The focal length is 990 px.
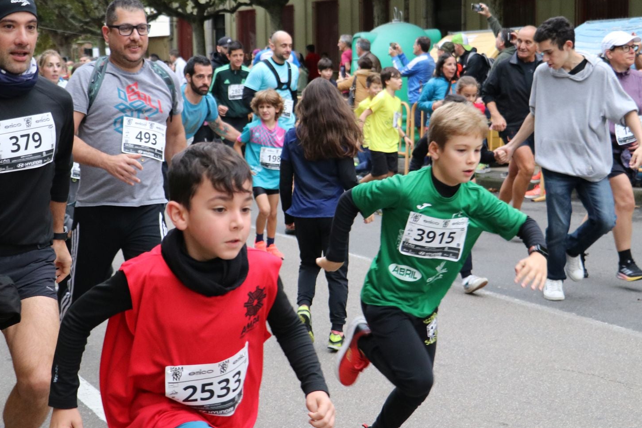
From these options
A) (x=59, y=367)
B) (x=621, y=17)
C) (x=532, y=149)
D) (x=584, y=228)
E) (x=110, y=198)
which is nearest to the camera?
(x=59, y=367)

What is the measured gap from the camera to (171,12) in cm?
3109

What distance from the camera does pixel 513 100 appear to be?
9.55 m

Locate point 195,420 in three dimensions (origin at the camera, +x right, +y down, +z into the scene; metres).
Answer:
(-0.36, 0.60, 2.90)

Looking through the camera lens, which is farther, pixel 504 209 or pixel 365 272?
pixel 365 272

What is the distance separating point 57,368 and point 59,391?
0.07 m

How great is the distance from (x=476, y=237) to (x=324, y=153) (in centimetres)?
201

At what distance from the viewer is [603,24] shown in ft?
47.7

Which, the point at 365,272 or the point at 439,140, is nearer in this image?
the point at 439,140

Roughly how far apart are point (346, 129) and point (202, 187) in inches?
131

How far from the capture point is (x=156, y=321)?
2852 millimetres

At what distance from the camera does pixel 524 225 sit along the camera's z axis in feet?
12.9

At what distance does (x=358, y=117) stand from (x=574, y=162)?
5.67m

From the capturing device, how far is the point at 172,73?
5169 mm

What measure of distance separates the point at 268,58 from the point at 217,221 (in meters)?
7.80

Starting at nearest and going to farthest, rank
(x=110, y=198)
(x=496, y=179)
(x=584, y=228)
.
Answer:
(x=110, y=198), (x=584, y=228), (x=496, y=179)

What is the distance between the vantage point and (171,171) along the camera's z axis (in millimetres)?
2910

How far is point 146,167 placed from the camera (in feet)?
16.1

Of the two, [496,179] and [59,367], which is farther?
[496,179]

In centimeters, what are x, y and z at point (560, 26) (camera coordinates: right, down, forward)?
(165, -129, 688)

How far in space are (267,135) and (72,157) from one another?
444cm

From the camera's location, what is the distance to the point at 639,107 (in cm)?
916

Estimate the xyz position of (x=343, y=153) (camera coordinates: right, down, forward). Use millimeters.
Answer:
(137, -370, 6111)
